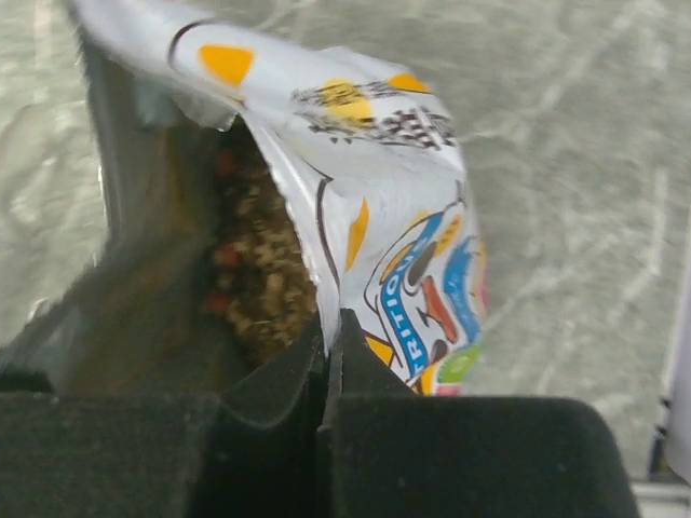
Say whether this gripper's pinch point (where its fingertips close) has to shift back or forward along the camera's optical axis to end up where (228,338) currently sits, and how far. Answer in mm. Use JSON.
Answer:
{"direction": "forward", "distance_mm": 80}

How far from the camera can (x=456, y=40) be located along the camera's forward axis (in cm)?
40.6

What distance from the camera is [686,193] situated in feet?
1.419

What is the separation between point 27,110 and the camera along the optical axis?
39.8 cm

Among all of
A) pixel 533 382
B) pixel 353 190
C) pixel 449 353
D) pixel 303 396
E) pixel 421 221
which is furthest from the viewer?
pixel 533 382

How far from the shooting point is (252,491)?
0.155 ft

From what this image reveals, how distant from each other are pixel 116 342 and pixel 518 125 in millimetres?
369

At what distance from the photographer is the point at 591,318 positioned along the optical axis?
17.43 inches

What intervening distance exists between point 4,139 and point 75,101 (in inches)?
2.69

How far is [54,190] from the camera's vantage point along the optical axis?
1.335ft

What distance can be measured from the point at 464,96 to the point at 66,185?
0.357 metres

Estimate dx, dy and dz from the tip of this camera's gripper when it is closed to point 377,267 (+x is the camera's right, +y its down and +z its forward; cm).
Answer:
(1.4, -1.5, 0.7)

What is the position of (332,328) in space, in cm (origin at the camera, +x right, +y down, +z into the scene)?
(-0.3, 1.8, 12.0)

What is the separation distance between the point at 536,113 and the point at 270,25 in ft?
0.808

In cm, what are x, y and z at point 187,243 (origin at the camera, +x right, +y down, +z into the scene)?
(-7.3, -0.7, 21.6)

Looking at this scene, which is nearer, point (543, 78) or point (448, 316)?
point (448, 316)

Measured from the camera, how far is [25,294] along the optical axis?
0.416m

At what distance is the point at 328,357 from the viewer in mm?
100

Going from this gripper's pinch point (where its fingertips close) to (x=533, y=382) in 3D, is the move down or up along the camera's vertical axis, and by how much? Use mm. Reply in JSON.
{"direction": "down", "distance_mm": 101}

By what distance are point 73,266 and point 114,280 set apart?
10.56 inches

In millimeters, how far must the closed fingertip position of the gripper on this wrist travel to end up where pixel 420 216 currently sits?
49

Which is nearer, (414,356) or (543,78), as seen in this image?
(414,356)

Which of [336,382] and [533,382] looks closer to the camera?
[336,382]

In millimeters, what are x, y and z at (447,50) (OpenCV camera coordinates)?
(90, -183, 407)

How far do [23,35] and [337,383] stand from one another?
45.7 centimetres

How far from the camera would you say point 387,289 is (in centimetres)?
16.5

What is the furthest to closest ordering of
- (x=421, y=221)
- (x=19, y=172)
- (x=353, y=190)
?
1. (x=19, y=172)
2. (x=421, y=221)
3. (x=353, y=190)
